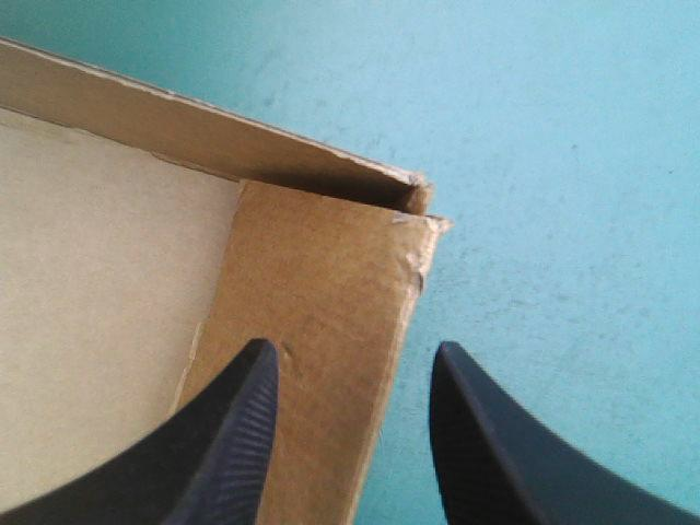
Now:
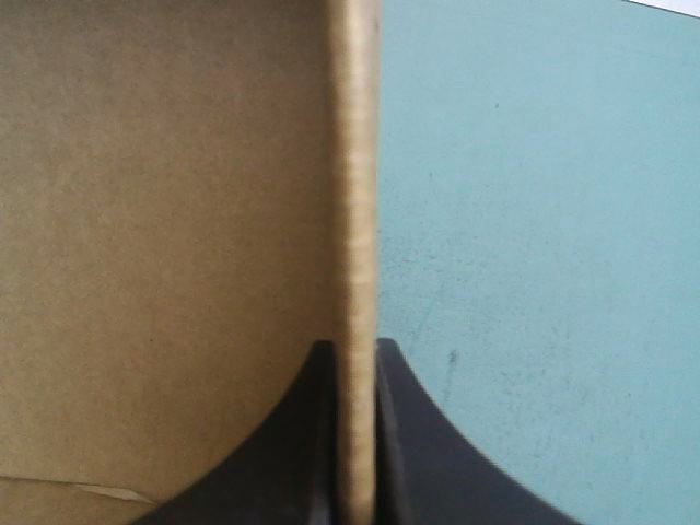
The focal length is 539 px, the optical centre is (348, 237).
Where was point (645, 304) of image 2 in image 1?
out of view
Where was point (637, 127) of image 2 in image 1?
out of view
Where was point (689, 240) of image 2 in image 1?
out of view
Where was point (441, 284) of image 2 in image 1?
[564, 347]
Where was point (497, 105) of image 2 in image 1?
[695, 18]
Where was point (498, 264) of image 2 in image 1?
[662, 314]
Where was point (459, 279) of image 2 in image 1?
[596, 338]
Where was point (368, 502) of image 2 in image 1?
moved
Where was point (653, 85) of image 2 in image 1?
out of view
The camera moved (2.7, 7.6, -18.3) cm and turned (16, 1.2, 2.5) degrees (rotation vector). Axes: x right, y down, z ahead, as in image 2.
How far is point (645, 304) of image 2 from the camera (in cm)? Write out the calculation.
Same point in image 1: out of view, so can't triangulate
Estimated depth ≈ 41.6 cm
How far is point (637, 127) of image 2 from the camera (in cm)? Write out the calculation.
Same point in image 1: out of view, so can't triangulate
Estimated depth ≈ 45.7 cm
